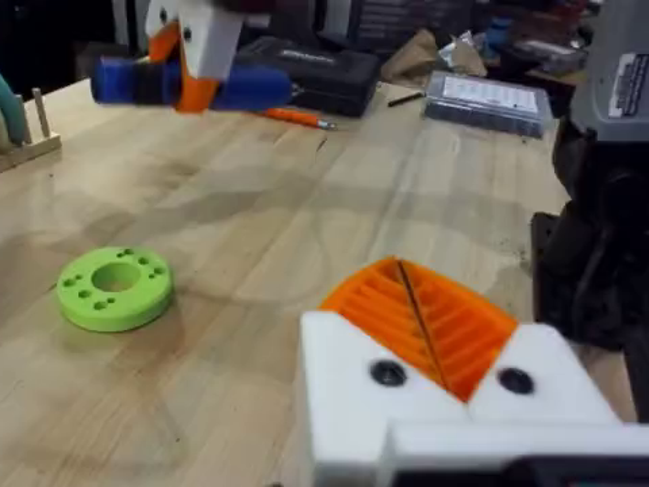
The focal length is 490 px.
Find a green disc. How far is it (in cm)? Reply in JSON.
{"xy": [114, 288], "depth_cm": 40.7}
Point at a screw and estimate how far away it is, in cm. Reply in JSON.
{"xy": [387, 372], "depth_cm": 11.7}
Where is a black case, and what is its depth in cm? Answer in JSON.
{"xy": [335, 76], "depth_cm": 75.8}
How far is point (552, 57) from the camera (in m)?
1.283
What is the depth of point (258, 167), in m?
0.616
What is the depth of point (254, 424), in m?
0.321
